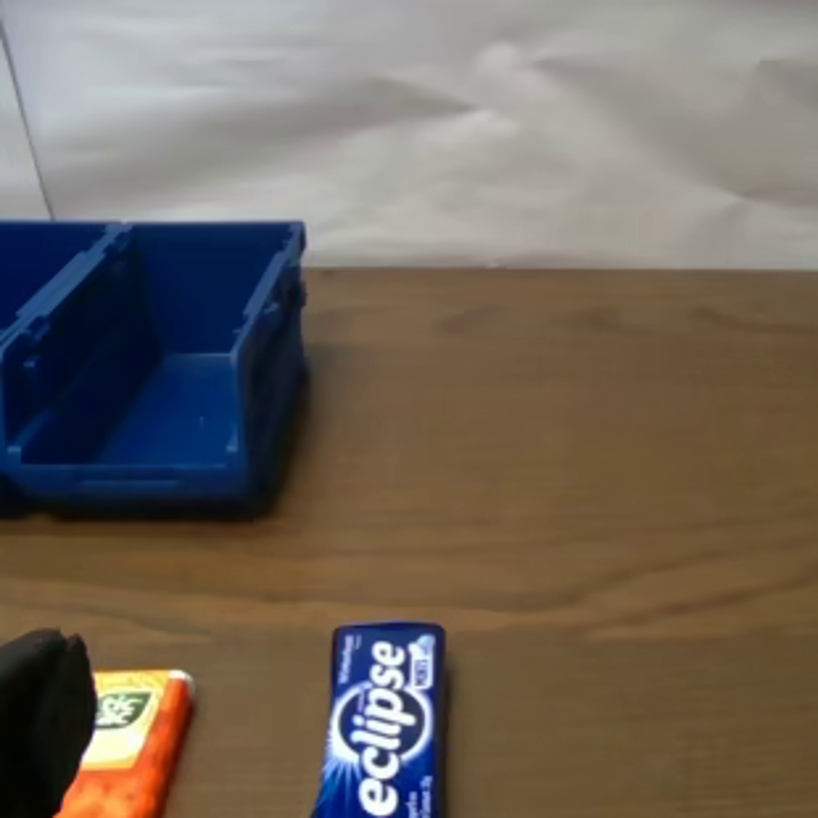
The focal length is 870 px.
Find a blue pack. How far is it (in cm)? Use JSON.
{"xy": [381, 734], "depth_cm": 26.3}
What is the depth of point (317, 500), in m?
0.40
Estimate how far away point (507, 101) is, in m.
0.56
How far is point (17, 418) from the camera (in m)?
0.36
